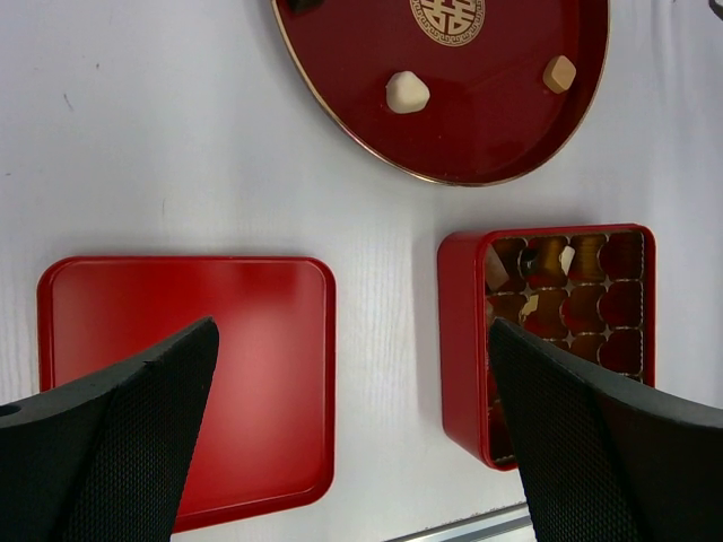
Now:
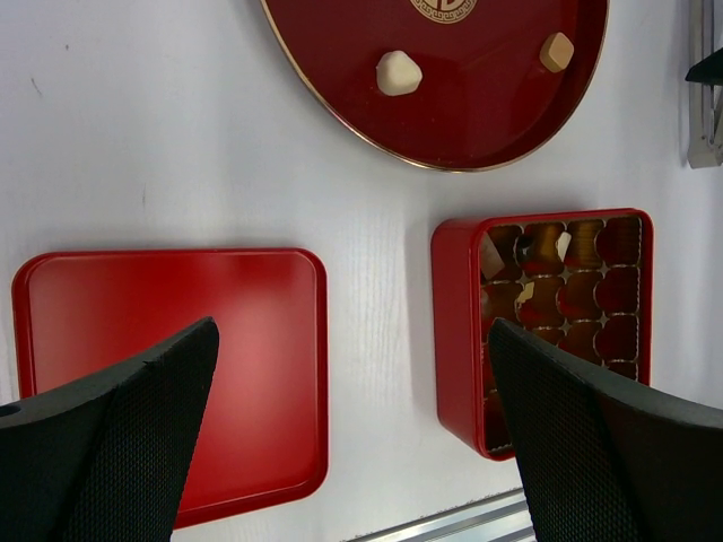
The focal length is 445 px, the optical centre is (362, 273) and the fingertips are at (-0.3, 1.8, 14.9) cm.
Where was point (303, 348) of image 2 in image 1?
[311, 355]
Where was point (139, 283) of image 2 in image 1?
[154, 288]
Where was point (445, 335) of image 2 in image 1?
[450, 346]
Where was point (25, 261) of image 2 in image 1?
[50, 265]
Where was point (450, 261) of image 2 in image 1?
[455, 272]
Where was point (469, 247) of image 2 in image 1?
[474, 259]
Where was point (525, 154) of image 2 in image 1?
[530, 169]
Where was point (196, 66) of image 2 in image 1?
[215, 83]
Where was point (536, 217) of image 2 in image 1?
[539, 230]
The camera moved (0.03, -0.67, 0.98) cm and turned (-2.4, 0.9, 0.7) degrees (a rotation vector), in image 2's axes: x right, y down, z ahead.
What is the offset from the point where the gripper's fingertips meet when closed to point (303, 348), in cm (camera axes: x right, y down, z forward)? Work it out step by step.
Same point in image 1: (311, 355)
Lens distortion: small
Corrected for the turn = (311, 355) rotated by (2.4, -0.9, -0.7) degrees = (305, 337)
Parallax in y = 337 - 348 = -11 px
Pixels from centre = 337 - 273 = 64 px
Depth = (focal length * move down - pixels from centre * move ahead) / parallax = (445 * (-0.67) - 64 * 0.98) / (-11) = (-298.15 - 62.72) / (-11) = -360.87 / (-11) = 32.8 cm
Right of the camera = (x - centre x) * depth / focal length = (303 - 362) * 32.8 / 445 = -4.3 cm
Down from the camera = (y - centre y) * depth / focal length = (348 - 273) * 32.8 / 445 = 5.5 cm
Offset = (right, down, depth) - fingertips = (-4.3, 5.5, 32.8) - (-0.3, 1.8, 14.9) = (-4.0, 3.7, 17.9) cm
Between the fingers? no
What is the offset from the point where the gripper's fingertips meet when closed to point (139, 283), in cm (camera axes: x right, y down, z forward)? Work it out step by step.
Same point in image 1: (154, 288)
Lens distortion: small
Corrected for the turn = (154, 288) rotated by (2.4, -0.9, -0.7) degrees = (146, 272)
Parallax in y = 272 - 283 = -11 px
Pixels from centre = 272 - 273 = -1 px
Depth = (focal length * move down - pixels from centre * move ahead) / parallax = (445 * (-0.67) - (-1) * 0.98) / (-11) = (-298.15 - (-0.98)) / (-11) = -297.17 / (-11) = 27.0 cm
Right of the camera: about -13.7 cm
Down from the camera: about 0.6 cm
Offset = (right, down, depth) - fingertips = (-13.7, 0.6, 27.0) - (-0.3, 1.8, 14.9) = (-13.4, -1.2, 12.1) cm
Between the fingers? no
